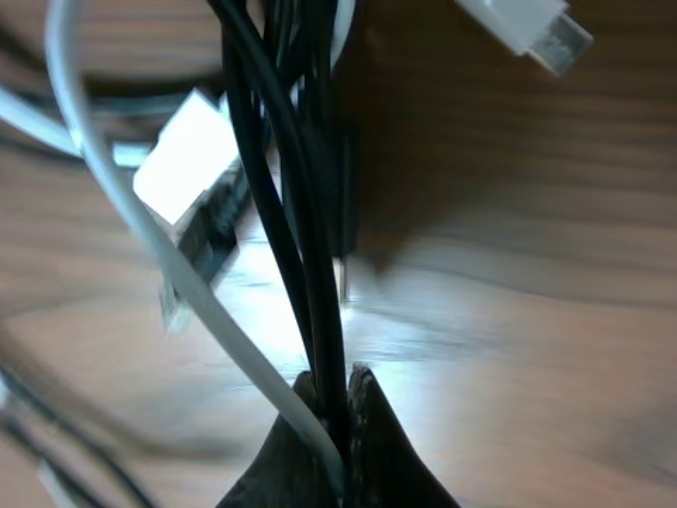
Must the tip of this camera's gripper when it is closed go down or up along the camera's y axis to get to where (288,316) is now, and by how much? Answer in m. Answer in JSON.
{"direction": "up", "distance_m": 0.018}

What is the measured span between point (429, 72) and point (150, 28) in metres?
0.059

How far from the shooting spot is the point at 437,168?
100 mm

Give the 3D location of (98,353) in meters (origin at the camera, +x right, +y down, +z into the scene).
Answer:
(-0.073, 0.030, 0.136)

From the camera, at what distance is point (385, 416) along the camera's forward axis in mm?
75

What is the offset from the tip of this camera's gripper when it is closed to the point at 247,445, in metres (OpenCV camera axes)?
(-0.026, 0.027, 0.050)

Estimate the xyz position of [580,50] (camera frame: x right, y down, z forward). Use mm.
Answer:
(46, -39, 87)

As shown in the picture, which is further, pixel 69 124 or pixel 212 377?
pixel 212 377

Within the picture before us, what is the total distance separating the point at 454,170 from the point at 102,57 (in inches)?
3.20

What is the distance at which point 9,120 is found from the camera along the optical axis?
4.22 inches

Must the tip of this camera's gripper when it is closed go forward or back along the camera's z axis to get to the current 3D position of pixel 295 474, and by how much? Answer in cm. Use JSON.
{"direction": "back", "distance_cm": 3.7}

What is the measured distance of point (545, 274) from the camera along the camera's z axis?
0.108m

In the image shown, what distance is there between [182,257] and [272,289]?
0.024m

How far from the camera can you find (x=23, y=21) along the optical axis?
9.7 cm

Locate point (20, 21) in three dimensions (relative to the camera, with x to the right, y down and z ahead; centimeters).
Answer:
(-7.0, -5.1, 9.7)

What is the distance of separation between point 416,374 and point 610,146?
0.071 metres

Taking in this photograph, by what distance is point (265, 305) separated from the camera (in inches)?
4.77

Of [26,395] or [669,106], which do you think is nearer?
[669,106]

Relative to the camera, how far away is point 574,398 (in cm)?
12.2

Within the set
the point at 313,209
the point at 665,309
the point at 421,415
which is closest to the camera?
the point at 313,209

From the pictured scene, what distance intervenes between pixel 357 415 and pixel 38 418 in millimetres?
135

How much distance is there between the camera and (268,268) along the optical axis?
0.381 feet

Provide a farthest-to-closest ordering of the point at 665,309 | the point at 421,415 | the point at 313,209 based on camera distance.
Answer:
1. the point at 421,415
2. the point at 665,309
3. the point at 313,209

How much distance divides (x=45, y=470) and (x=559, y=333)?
0.180 metres

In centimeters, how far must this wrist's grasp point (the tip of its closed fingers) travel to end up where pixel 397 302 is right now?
3.5

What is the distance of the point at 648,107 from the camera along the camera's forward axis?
0.090 m
